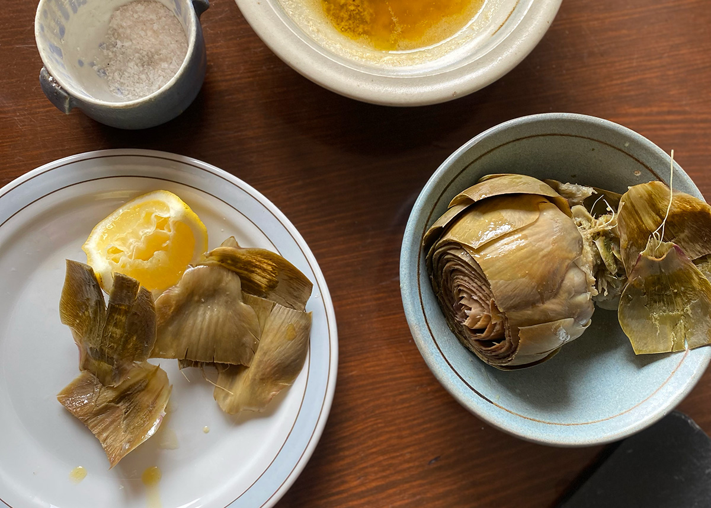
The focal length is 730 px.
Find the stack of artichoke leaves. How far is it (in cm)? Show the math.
Position in the image: (183, 329)
Opposite edges: (57, 395), (309, 295)
Size in the image = √((309 - 57)² + (395 - 295)²) = 271 px
True size ≈ 13.6 cm
Depth = focal length · true size / size in the image = 730 · 13.6 / 271 = 36.6 cm
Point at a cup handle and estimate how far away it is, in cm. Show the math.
Position in the image: (55, 92)
Opposite edges: (39, 70), (69, 111)
Size in the image = √((69 - 39)² + (111 - 70)²) = 51 px
True size ≈ 2.4 cm
Depth = focal length · true size / size in the image = 730 · 2.4 / 51 = 34.4 cm
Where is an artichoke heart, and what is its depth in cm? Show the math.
Position in the image: (511, 270)
Opposite edges: (487, 178), (534, 364)
Size in the image = √((534 - 487)² + (364 - 178)²) = 192 px
True size ≈ 8.8 cm
Depth = focal length · true size / size in the image = 730 · 8.8 / 192 = 33.5 cm
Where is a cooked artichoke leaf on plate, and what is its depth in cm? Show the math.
Position in the image: (109, 323)
Opposite edges: (74, 261), (130, 369)
Size in the image = √((130 - 74)² + (369 - 261)²) = 122 px
True size ≈ 6.0 cm
Depth = focal length · true size / size in the image = 730 · 6.0 / 122 = 35.9 cm
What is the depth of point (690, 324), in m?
0.345
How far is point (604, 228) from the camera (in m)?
0.350
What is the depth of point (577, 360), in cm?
37.0
